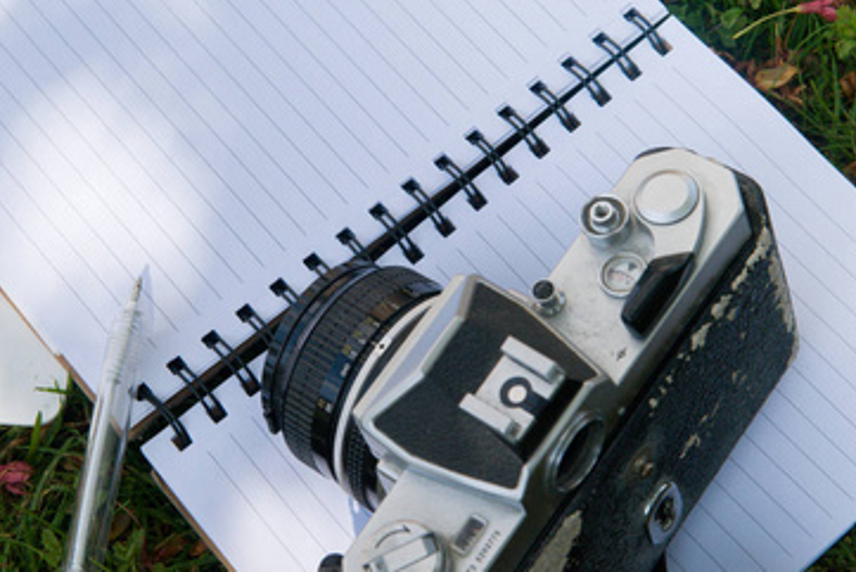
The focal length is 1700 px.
* **the black wire spiral binding near [406, 224] z distance from camera (centimeters):** 54
* **depth of the camera lens near [335, 366] (centimeters):** 48
* **nearest to cam (point [195, 267]|point [451, 371]):** point [451, 371]
* **distance between the black wire spiral binding near [406, 224] and the camera lens near [335, 366] (centimeters):** 7
* **point [797, 48] depth (centimeters):** 58
